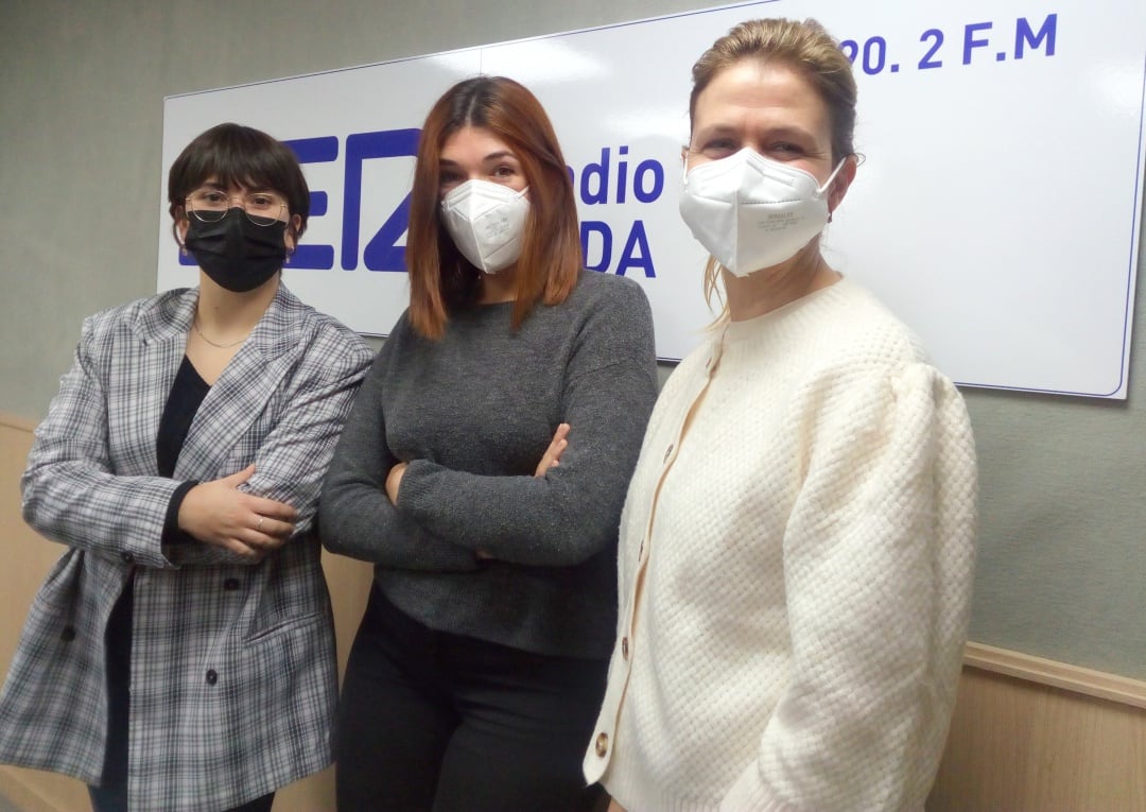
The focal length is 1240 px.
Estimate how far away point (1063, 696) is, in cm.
141.4
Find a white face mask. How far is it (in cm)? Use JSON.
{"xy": [753, 210], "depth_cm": 118.4}
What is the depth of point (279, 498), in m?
1.538
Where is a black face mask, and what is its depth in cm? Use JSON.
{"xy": [237, 251], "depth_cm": 160.7}
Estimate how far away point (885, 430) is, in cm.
108.2
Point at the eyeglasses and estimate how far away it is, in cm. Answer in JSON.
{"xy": [247, 200], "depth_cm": 162.6}
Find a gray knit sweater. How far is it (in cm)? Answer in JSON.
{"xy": [491, 467], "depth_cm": 144.6}
